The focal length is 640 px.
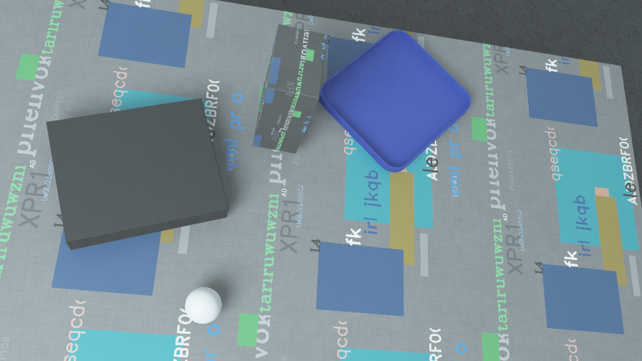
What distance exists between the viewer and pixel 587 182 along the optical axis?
96.1 centimetres

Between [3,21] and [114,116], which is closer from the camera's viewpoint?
[114,116]

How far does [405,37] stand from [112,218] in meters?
0.51

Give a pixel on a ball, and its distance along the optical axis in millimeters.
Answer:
[203, 305], 741 millimeters

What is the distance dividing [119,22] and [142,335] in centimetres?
43.4

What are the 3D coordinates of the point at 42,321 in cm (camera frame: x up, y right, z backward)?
(-16.3, -32.2, -73.9)

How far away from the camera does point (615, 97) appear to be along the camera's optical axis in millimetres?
1029

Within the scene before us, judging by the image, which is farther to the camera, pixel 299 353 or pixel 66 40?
pixel 66 40

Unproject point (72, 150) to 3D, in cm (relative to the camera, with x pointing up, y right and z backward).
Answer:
(3.6, -30.3, -77.7)

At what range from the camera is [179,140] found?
0.81 meters

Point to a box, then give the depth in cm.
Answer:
(290, 88), 72.6 cm

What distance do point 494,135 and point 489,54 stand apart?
143 mm

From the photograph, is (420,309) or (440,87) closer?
(420,309)

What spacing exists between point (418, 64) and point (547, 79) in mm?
216

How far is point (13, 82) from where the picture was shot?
2.733ft

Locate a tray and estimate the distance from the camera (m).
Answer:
(394, 100), 0.938 m

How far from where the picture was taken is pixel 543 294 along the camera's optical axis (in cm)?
88.0

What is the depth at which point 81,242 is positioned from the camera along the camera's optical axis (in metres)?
0.76

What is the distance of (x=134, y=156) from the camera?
2.595 ft

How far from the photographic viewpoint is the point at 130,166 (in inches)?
30.92
